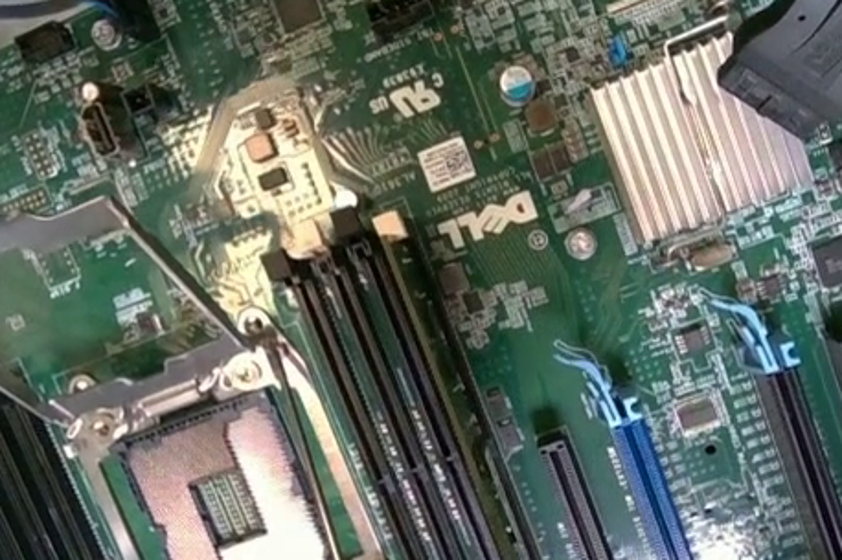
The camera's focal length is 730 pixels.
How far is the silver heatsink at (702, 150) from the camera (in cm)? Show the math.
Real size ≈ 4.1 cm
Edge pixels: (664, 59), (729, 211)
Apparent size = √((729 - 664)² + (211 - 59)²) = 165 px
Depth = focal length · real size / apparent size = 730 · 4.1 / 165 = 18.1 cm
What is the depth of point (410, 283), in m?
0.20
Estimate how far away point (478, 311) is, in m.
0.20
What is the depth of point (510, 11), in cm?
18.8
